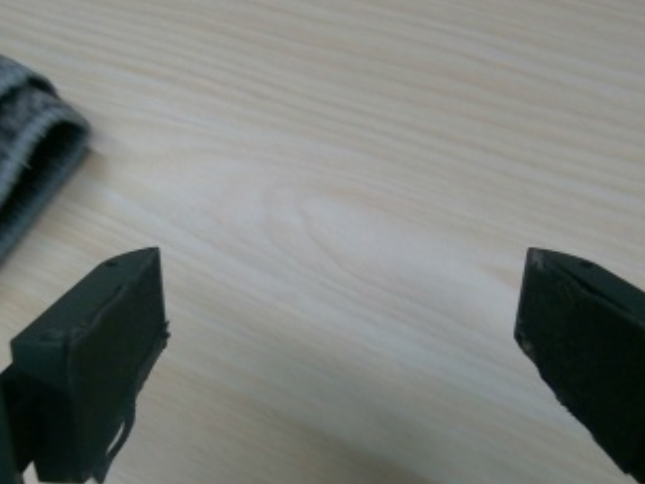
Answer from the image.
the spot at pixel (104, 290) observed depth	3.0 inches
farther of the spot at pixel (5, 79) and the spot at pixel (254, 104)	the spot at pixel (254, 104)
the spot at pixel (627, 30) ↔ the spot at pixel (5, 79) distance	10.4 inches
the spot at pixel (569, 313) to the spot at pixel (104, 290) straight line	3.2 inches
the spot at pixel (265, 165) range from camera	6.9 inches
larger camera distance the spot at pixel (569, 313) or the spot at pixel (627, 30)	the spot at pixel (627, 30)
the spot at pixel (254, 104) to the spot at pixel (189, 20) straight line	2.5 inches
the spot at pixel (189, 20) observed depth	8.4 inches
